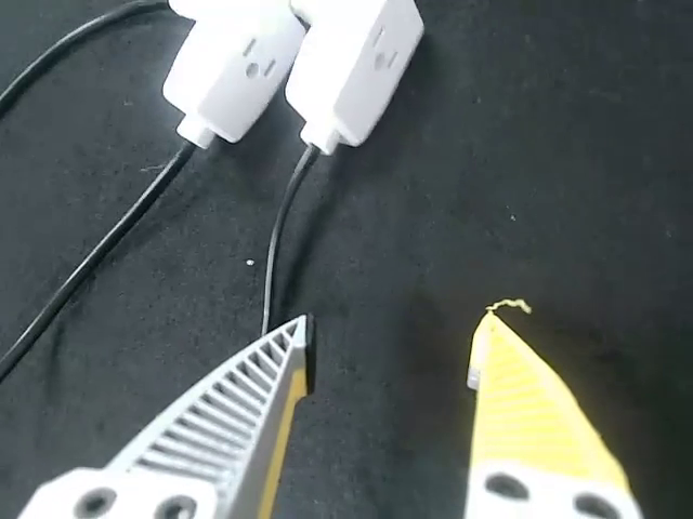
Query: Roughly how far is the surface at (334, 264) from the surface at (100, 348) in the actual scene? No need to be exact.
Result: ~10 centimeters
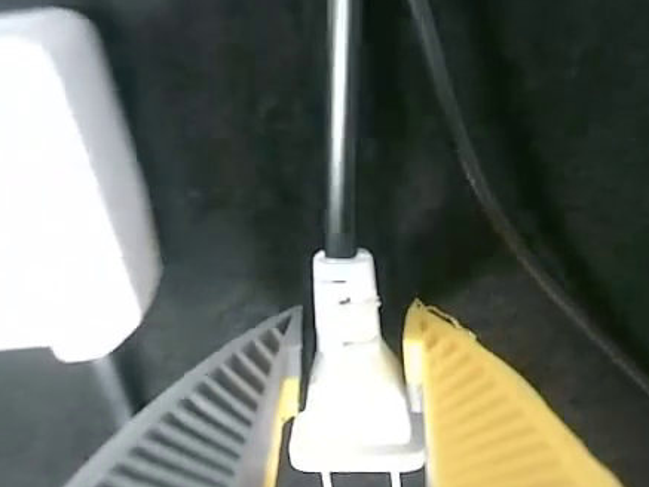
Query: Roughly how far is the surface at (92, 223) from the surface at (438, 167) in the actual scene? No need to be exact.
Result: ~6 centimeters
